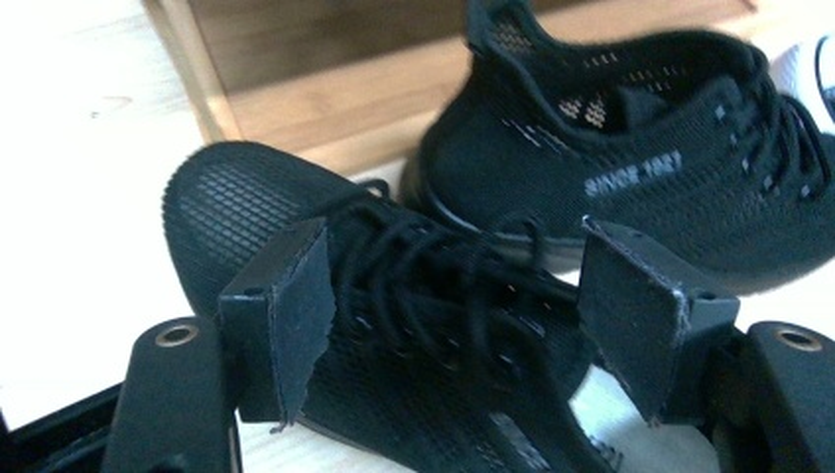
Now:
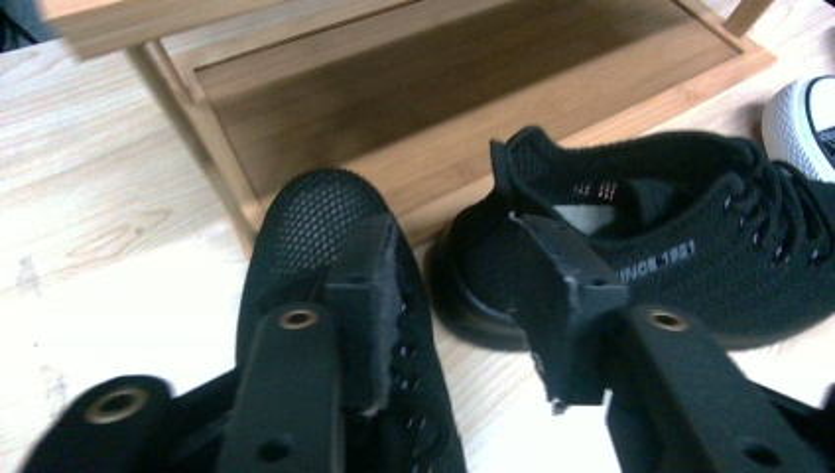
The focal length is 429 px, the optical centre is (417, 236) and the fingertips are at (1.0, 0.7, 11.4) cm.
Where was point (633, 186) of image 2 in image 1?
[622, 93]
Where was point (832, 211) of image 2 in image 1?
[830, 154]
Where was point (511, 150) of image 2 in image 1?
[488, 15]
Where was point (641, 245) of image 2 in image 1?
[622, 148]
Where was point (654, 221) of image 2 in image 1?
[640, 123]
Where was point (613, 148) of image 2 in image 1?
[605, 46]
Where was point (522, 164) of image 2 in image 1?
[502, 34]
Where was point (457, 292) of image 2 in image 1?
[432, 207]
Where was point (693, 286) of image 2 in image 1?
[674, 207]
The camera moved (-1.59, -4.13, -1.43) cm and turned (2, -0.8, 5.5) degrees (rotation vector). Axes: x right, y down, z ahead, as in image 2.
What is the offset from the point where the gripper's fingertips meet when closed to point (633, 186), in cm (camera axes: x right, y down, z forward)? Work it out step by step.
Match in image 1: (622, 93)
Lens distortion: small
With the camera's turn undone = (622, 93) rotated by (-2, 0.8, -5.5) degrees = (613, 89)
Shift in y = 89 - 186 = -97 px
Pixels from centre = 89 - 236 = -147 px
Depth = (focal length * move down - pixels from centre * move ahead) / shift = (429 * (-4.13) - (-147) * (-1.43)) / (-97) = (-1771.77 - 210.21) / (-97) = -1981.98 / (-97) = 20.4 cm
Right of the camera = (x - centre x) * depth / focal length = (633 - 417) * 20.4 / 429 = 10.3 cm
Down from the camera = (y - centre y) * depth / focal length = (186 - 236) * 20.4 / 429 = -2.4 cm
Offset = (right, down, depth) - fingertips = (10.3, -2.4, 20.4) - (1.0, 0.7, 11.4) = (9.3, -3.1, 9.0) cm
Is that point where the fingertips would close? no
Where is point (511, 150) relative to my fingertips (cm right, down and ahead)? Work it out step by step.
Match in image 1: (488, 15)
Lens distortion: small
With the camera's turn undone = (488, 15) rotated by (-2, 0.8, -5.5) degrees = (472, 27)
Shift in y = 27 - 150 = -123 px
Pixels from centre = 27 - 236 = -209 px
Depth = (focal length * move down - pixels from centre * move ahead) / shift = (429 * (-4.13) - (-209) * (-1.43)) / (-123) = (-1771.77 - 298.87) / (-123) = -2070.64 / (-123) = 16.8 cm
Right of the camera = (x - centre x) * depth / focal length = (511 - 417) * 16.8 / 429 = 3.7 cm
Down from the camera = (y - centre y) * depth / focal length = (150 - 236) * 16.8 / 429 = -3.4 cm
Offset = (right, down, depth) - fingertips = (3.7, -3.4, 16.8) - (1.0, 0.7, 11.4) = (2.7, -4.1, 5.4) cm
Is that point where the fingertips would close? no
